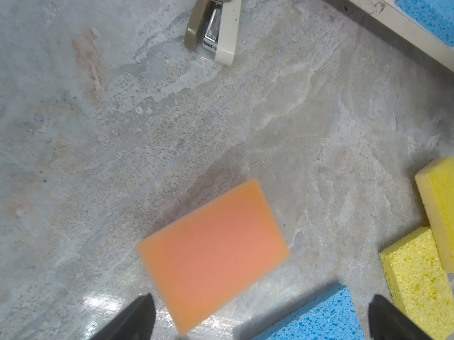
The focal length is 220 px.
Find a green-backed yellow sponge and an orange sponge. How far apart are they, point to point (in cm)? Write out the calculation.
Green-backed yellow sponge: at (413, 269), depth ~ 25.3 cm
Orange sponge: at (207, 256), depth ~ 16.9 cm
Gap in the image plane ~ 21.8 cm
Depth gap = 25.3 - 16.9 = 8.4 cm
Distance = sqrt(gap in the image plane**2 + depth gap**2) = sqrt(21.8**2 + 8.4**2) = 23.4 cm
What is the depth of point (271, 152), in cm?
22.3
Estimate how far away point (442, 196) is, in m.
0.25
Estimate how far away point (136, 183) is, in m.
0.18
